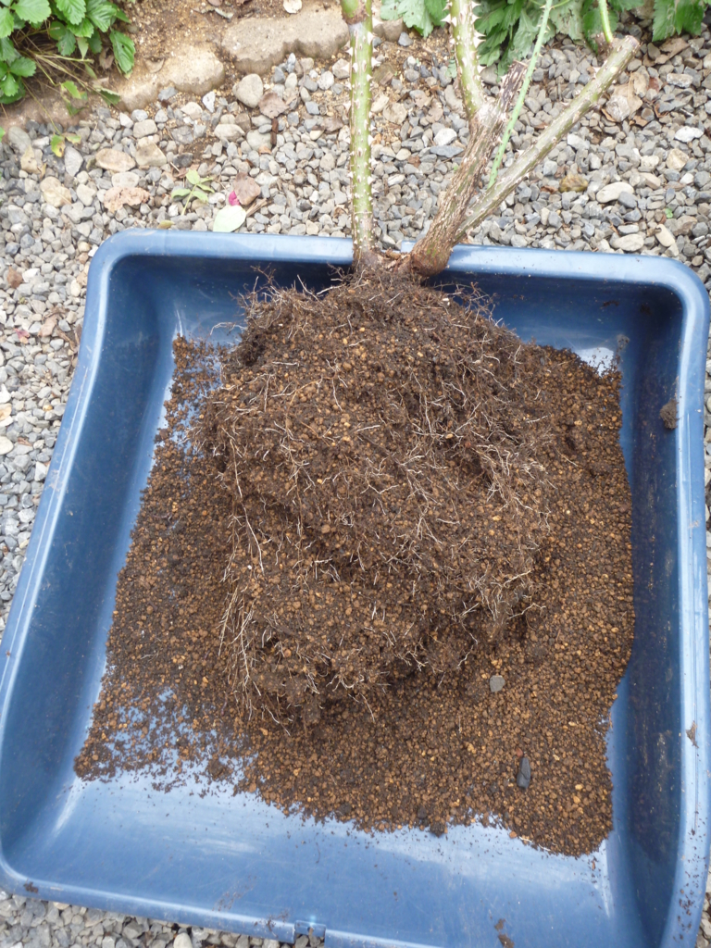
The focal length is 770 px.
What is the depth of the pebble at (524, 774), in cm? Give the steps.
Edge pixels: (526, 756), (521, 788)
Physical size ≈ 2.8 cm
Size in pixels = √((526 - 521)² + (788 - 756)²) = 32 px
Distance = focal length · physical size / size in pixels = 770 · 2.8 / 32 = 67.4 cm
